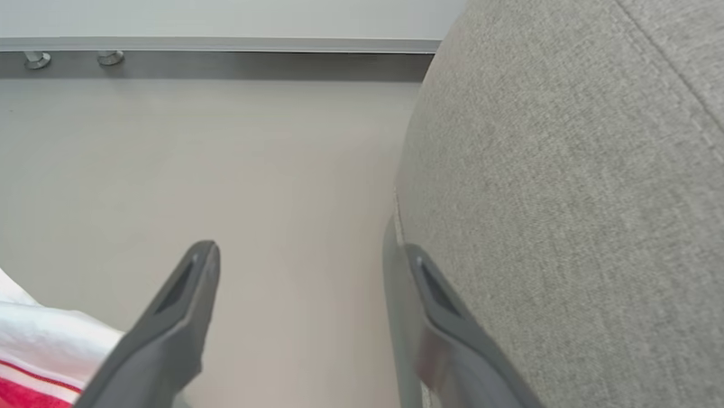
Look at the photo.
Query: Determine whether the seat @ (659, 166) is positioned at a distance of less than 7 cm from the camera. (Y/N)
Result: N.
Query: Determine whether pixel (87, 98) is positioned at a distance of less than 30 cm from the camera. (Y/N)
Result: N.
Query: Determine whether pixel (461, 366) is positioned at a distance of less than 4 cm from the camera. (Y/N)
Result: N.
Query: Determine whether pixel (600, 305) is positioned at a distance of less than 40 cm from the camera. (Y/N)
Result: Y.
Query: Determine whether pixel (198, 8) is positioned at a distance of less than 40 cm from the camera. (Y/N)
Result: N.
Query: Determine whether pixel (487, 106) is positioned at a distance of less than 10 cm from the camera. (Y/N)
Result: N.
